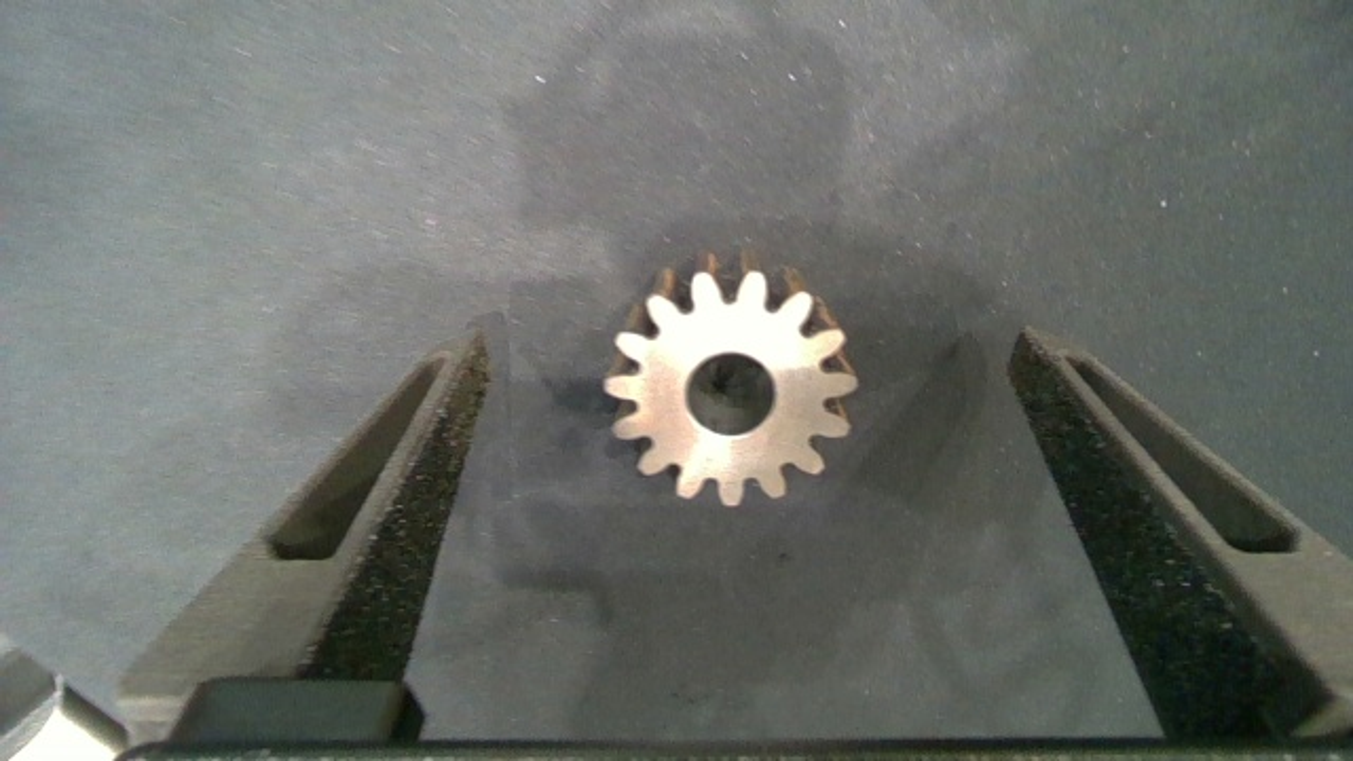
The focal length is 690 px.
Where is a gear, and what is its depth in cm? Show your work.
Pixel: (783, 368)
Edges: (713, 479), (753, 265)
Size in pixels = √((753 − 713)² + (479 − 265)²) = 218 px
Real size ≈ 3.7 cm
Distance = focal length × real size / size in pixels = 690 × 3.7 / 218 = 11.7 cm
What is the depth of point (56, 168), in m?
0.131
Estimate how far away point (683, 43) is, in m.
0.120
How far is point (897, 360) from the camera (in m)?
0.137
